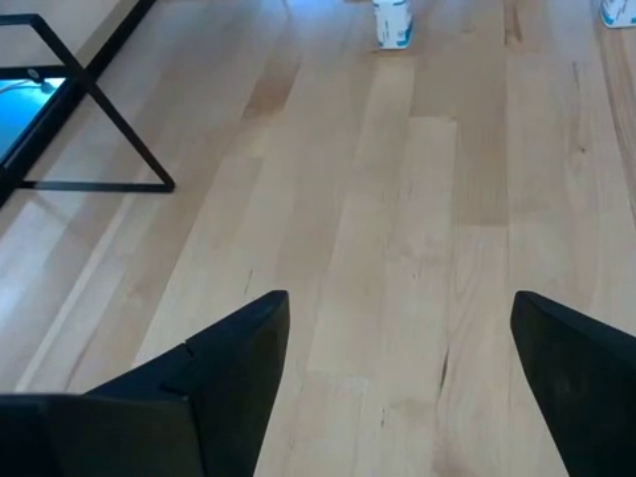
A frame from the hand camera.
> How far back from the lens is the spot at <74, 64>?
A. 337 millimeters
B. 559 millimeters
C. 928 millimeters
A. 337 millimeters
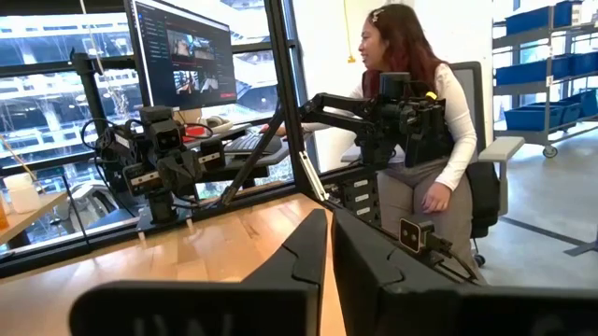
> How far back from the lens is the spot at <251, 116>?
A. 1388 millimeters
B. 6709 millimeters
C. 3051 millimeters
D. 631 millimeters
C. 3051 millimeters
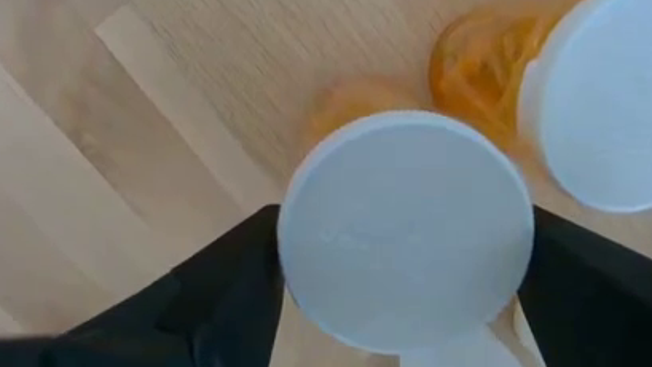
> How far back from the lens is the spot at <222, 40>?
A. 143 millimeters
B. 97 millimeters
A. 143 millimeters
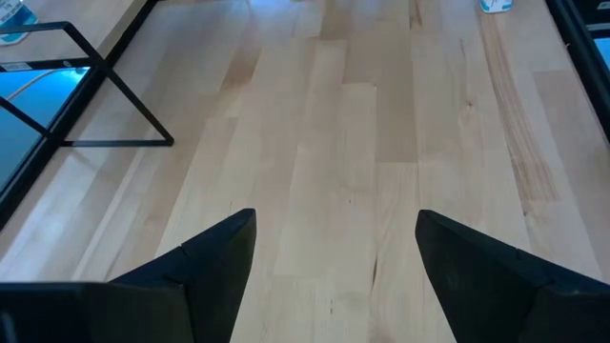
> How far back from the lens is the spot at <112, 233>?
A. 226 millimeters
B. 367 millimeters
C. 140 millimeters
B. 367 millimeters
